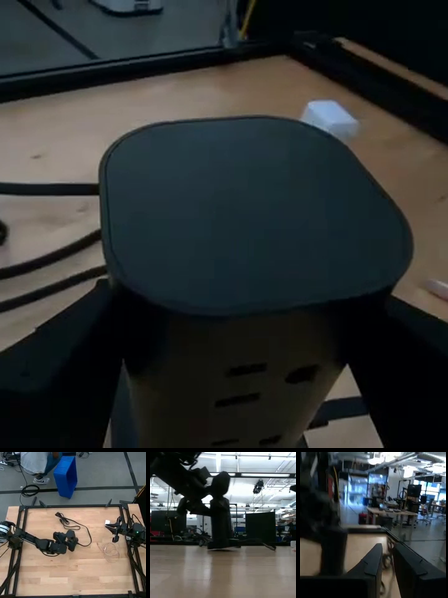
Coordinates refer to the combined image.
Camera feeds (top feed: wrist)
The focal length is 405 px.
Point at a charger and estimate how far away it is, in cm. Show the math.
Pixel: (327, 118)
Edge pixels: (306, 104), (357, 130)
Apparent size = √((357 - 306)² + (130 - 104)²) = 57 px
Real size ≈ 5.8 cm
Distance from the camera = focal length × real size / apparent size = 405 × 5.8 / 57 = 41.2 cm
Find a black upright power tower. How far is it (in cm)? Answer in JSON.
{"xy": [252, 213], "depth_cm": 8.1}
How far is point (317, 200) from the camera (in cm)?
8.5
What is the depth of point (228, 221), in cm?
7.9
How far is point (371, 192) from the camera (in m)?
0.09
